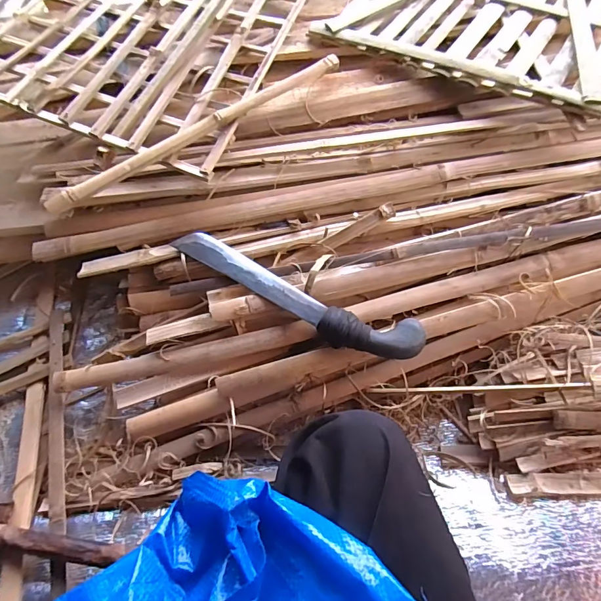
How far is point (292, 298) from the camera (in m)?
0.534
